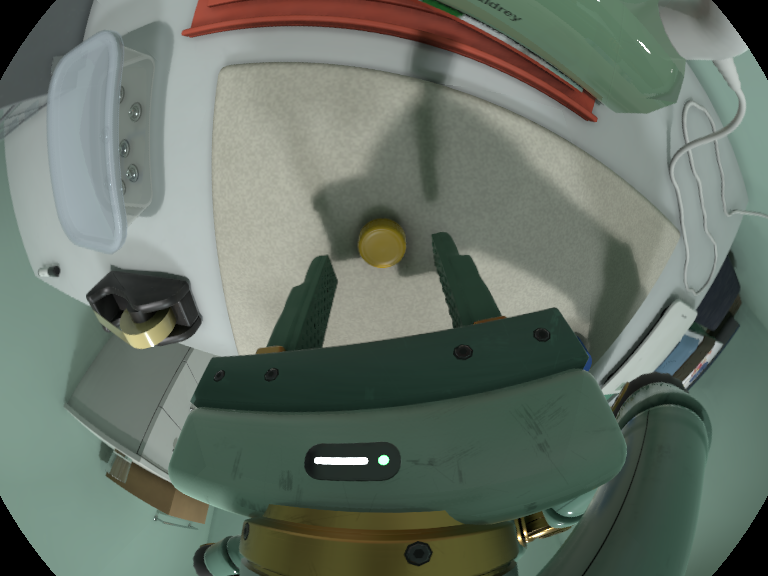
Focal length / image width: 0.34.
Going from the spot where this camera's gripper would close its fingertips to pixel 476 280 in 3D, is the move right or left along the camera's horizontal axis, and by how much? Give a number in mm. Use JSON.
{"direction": "right", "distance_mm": 38}

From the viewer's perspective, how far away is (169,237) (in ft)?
0.608

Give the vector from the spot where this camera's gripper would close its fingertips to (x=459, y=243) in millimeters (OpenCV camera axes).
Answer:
(54, -14, 24)

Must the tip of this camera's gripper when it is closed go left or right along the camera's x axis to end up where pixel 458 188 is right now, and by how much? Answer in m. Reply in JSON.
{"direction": "right", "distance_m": 0.048}

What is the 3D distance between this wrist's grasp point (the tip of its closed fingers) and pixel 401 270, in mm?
40

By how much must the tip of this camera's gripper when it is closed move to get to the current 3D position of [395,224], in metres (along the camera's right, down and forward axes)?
(0.008, -0.023, 0.013)

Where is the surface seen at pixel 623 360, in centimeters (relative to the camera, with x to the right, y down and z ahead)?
(40.8, 12.4, 30.5)

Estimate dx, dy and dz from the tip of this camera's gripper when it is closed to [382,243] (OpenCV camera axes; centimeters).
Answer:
(0.0, -1.1, 1.1)

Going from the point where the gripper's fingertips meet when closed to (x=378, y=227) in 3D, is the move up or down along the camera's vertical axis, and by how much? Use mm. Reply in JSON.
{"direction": "up", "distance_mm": 20}

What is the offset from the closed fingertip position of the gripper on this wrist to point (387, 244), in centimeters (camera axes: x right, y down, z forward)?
(0.3, -1.0, 1.2)

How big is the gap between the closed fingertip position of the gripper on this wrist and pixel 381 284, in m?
0.047

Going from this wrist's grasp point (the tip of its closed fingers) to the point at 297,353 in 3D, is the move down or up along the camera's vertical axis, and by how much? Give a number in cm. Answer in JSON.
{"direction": "down", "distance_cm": 3.6}

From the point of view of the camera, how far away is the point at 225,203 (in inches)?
6.15

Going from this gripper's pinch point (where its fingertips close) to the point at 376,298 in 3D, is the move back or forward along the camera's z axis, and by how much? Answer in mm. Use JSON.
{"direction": "forward", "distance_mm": 52}

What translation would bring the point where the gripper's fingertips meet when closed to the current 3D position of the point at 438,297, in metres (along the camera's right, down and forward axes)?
(0.044, 0.025, 0.052)

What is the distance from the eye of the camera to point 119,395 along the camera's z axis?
0.521 meters

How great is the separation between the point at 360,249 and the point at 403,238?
0.028m

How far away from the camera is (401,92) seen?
120 mm

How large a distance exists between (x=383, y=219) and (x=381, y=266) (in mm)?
31

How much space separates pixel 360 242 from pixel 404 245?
2.8cm
